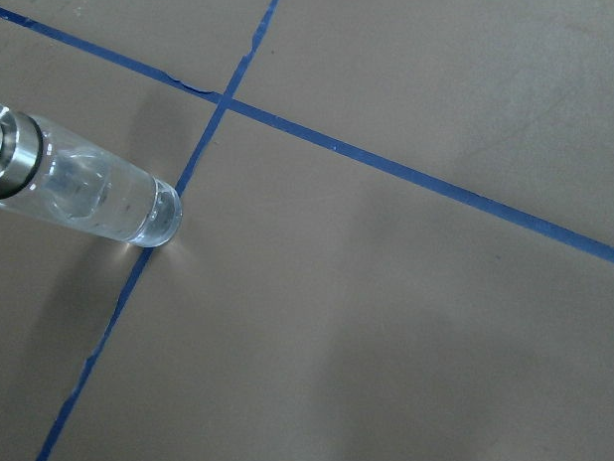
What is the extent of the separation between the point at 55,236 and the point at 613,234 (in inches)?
18.23

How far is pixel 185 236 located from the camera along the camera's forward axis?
0.40m

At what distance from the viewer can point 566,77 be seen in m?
0.34

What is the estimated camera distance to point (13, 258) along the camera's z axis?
1.443 ft

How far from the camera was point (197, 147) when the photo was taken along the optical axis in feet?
1.35

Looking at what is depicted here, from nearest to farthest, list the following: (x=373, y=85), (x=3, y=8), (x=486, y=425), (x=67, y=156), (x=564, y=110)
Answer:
1. (x=67, y=156)
2. (x=486, y=425)
3. (x=564, y=110)
4. (x=373, y=85)
5. (x=3, y=8)

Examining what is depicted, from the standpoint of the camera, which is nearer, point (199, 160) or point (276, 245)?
point (276, 245)

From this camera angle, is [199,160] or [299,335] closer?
[299,335]

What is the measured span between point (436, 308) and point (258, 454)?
0.572 ft

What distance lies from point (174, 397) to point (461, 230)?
26.3cm

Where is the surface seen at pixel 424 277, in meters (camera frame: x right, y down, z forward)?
(0.088, 0.035, 0.342)

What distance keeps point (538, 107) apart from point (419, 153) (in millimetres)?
93

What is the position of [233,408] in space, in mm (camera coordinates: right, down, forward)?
(-57, 140, 361)

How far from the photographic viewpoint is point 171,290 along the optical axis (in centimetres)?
39.3

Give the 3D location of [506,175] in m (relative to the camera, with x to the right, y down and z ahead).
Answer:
(0.148, -0.041, 0.340)

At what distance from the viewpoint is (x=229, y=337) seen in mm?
372

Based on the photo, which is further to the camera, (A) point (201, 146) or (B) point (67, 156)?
(A) point (201, 146)

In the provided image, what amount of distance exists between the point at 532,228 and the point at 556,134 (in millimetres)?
73

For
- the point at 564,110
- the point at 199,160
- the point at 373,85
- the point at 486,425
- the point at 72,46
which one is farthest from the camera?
the point at 72,46

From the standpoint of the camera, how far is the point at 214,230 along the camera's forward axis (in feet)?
1.29

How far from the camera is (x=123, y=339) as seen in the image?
396 mm

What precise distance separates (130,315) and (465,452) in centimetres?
28.5

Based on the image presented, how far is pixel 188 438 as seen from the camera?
0.37m
